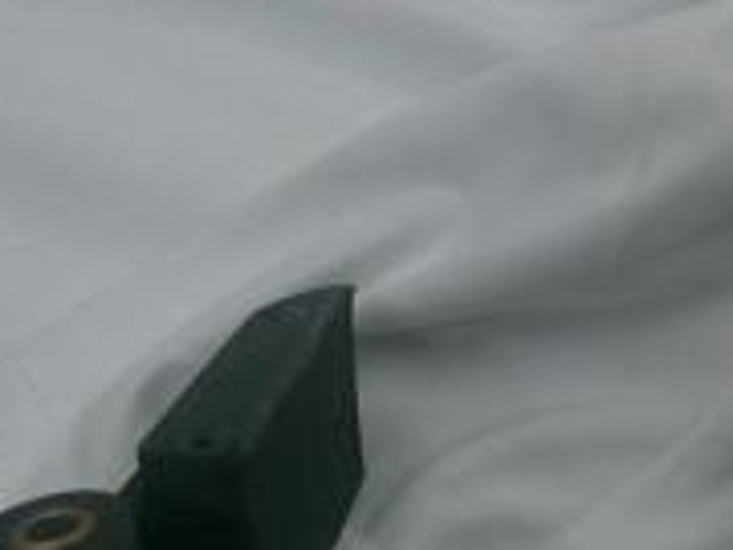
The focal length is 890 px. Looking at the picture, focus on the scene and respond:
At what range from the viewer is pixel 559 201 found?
9.4 centimetres

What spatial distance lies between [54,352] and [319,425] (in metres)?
0.039

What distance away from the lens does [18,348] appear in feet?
0.359

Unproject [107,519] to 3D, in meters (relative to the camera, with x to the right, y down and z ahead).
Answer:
(-0.018, 0.018, 0.068)

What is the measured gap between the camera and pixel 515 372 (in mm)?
94

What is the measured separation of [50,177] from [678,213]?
3.29 inches

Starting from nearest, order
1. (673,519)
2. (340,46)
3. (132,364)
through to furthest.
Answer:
(673,519) → (132,364) → (340,46)

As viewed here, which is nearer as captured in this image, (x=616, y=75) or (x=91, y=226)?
(x=616, y=75)

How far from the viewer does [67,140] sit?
0.133m

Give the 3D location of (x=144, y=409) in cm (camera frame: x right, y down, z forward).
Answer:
(-2.2, 1.4, 9.9)

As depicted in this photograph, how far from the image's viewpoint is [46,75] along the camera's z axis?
0.472 feet

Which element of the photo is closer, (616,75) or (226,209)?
(616,75)

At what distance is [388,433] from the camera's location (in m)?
0.095

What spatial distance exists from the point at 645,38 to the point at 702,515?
52 mm

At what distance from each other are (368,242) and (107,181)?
0.137ft

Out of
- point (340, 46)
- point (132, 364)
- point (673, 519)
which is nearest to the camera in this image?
point (673, 519)

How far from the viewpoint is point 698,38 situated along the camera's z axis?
92 mm

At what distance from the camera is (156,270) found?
11.0 cm

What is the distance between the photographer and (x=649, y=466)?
8.5 centimetres

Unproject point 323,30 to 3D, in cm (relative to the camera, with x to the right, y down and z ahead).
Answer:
(-0.6, -3.7, 13.8)

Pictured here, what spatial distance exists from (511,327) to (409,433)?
0.016 m

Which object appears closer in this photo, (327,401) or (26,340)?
(327,401)
